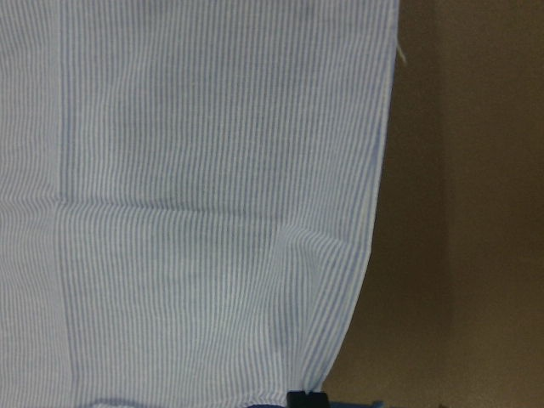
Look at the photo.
- the surface at (70,207)/the surface at (490,74) farther from lens: the surface at (70,207)
- the surface at (238,119) depth (from camera): 17.8 centimetres
- the surface at (280,381) distance from the surface at (490,74): 16.2 centimetres
- estimated depth of the surface at (280,147): 17.7 centimetres
- the surface at (184,236) depth estimate: 18.7 centimetres
